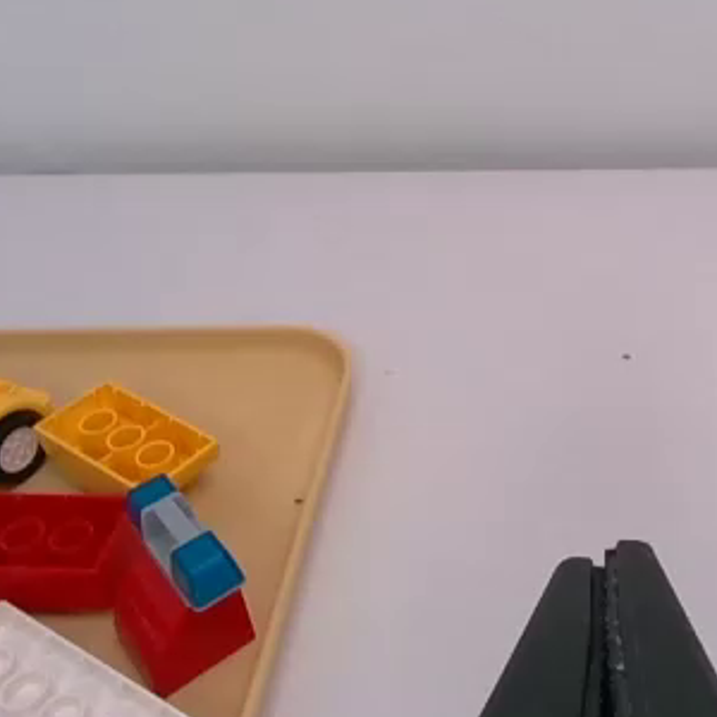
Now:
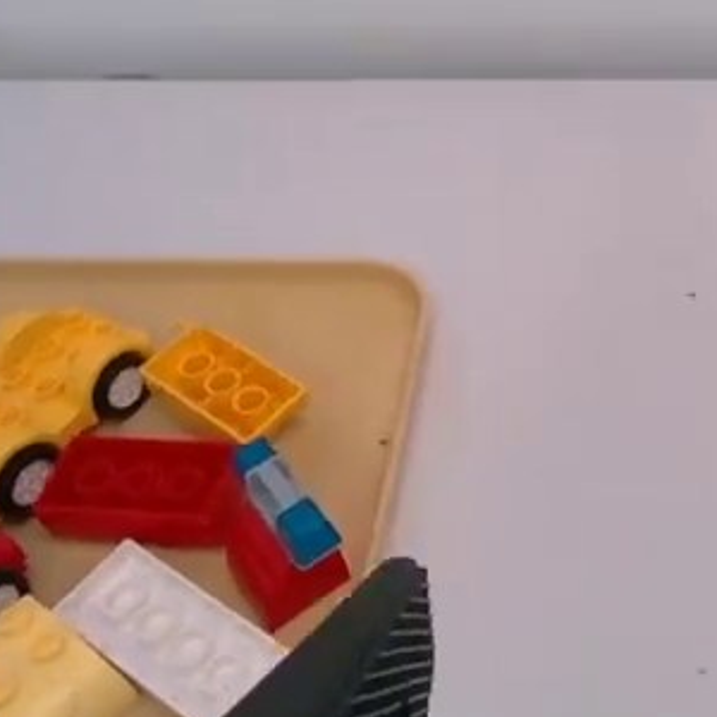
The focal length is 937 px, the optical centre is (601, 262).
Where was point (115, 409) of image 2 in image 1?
[5, 474]
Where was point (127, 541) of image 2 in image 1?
[2, 603]
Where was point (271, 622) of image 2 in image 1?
[162, 684]
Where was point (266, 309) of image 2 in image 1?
[179, 375]
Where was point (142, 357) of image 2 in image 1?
[38, 415]
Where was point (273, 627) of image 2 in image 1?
[166, 690]
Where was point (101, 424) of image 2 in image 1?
out of view
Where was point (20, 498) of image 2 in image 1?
out of view
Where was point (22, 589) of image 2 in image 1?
out of view
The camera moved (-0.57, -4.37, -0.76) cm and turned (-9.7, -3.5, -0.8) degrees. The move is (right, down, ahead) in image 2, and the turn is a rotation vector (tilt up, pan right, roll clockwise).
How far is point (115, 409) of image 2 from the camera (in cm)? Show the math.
Same point in image 1: (5, 474)
Lens distortion: too large to triangulate
Estimated depth ≈ 36.8 cm
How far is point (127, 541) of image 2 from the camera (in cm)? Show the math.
Same point in image 1: (2, 603)
Lens distortion: too large to triangulate
Estimated depth ≈ 31.7 cm
